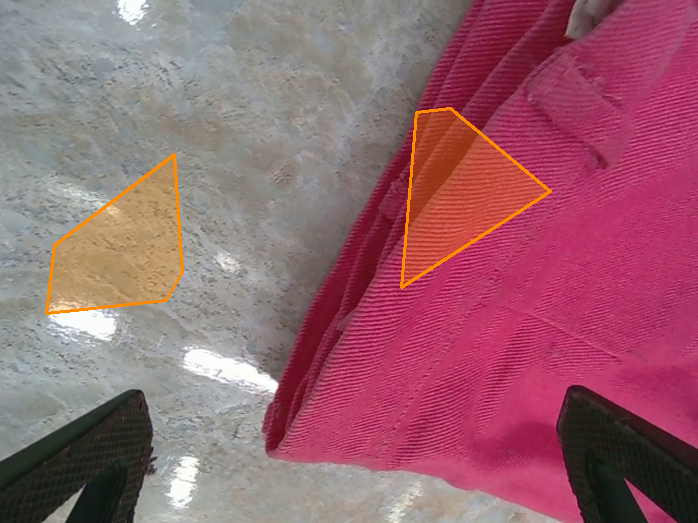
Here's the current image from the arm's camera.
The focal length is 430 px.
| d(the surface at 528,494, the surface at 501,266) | 12.3 centimetres |
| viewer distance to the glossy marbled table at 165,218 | 12.7 centimetres |
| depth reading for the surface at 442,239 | 11.6 centimetres |
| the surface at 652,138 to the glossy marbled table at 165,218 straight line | 14.9 centimetres |
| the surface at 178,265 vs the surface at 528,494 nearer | The surface at 178,265 |
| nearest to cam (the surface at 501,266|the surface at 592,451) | The surface at 592,451 |
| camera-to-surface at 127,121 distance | 11.5 centimetres |
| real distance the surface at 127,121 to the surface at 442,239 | 9.1 centimetres |
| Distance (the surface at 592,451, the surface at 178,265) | 11.9 centimetres |
